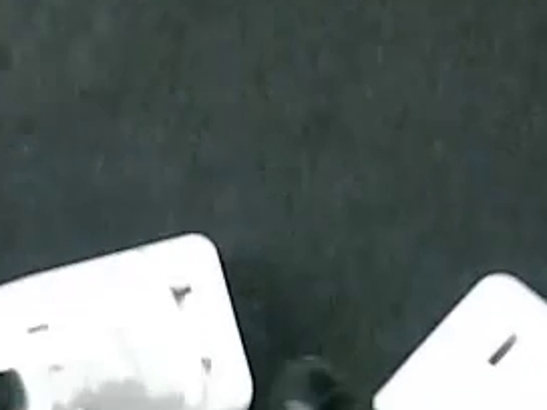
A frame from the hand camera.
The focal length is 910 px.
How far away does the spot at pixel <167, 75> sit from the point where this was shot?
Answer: 17.8 centimetres
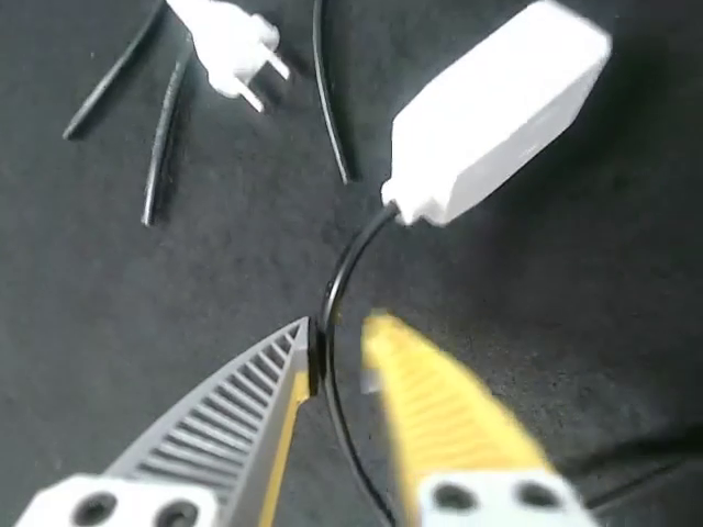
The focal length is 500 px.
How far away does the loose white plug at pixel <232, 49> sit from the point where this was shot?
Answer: 15.0 centimetres
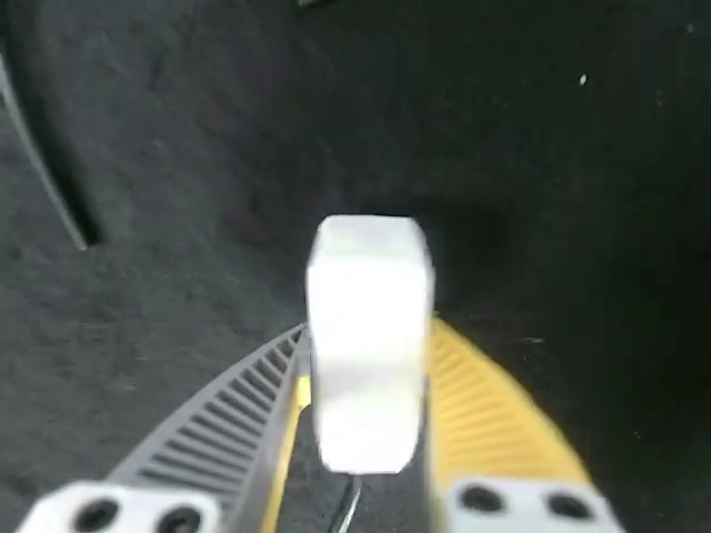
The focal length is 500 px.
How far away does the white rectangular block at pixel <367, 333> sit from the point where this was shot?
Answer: 10.5 centimetres
